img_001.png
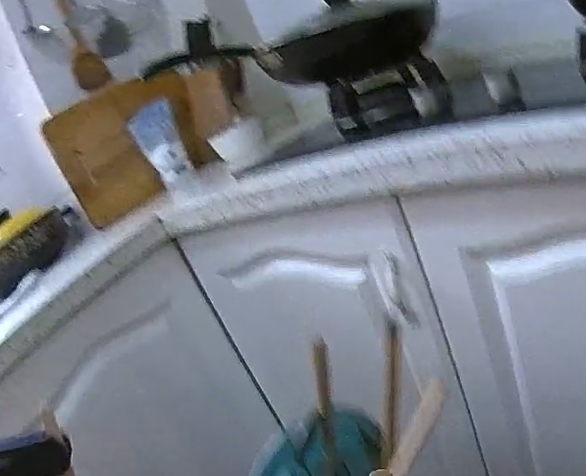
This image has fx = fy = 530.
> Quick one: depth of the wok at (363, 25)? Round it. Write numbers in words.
seventy-three centimetres
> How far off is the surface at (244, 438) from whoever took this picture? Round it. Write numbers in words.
ninety-eight centimetres
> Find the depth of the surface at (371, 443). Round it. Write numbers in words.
thirty-six centimetres
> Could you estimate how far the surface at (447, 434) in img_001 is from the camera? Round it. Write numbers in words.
seventy-five centimetres
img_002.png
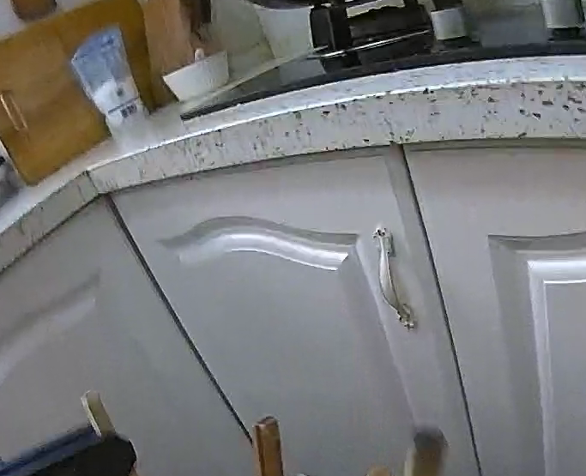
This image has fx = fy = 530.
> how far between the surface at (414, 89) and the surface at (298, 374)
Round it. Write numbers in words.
forty-four centimetres
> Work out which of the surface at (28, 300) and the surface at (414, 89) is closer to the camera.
the surface at (414, 89)
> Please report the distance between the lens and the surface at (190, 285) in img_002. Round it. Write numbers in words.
seventy-one centimetres
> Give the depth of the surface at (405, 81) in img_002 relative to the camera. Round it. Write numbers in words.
thirty-eight centimetres
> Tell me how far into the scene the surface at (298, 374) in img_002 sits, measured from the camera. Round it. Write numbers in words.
sixty-eight centimetres
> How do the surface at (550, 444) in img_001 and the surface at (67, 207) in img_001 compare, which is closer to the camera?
the surface at (550, 444) in img_001
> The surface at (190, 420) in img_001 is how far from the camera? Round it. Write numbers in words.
ninety centimetres
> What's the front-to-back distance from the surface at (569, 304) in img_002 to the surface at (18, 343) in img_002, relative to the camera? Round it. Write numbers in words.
twenty-two centimetres
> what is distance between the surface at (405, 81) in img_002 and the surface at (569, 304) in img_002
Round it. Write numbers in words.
twenty-two centimetres
